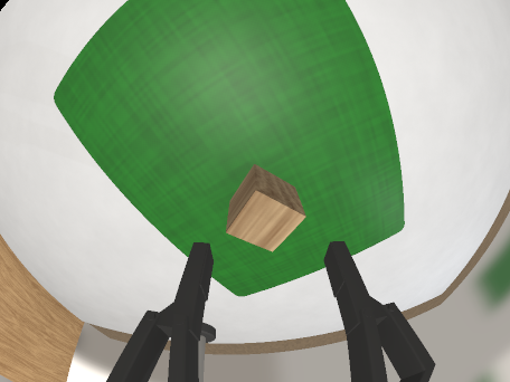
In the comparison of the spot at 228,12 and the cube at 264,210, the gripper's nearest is the cube at 264,210.
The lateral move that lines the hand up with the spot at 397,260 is 20 cm to the right.
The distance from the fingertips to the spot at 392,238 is 18 cm.
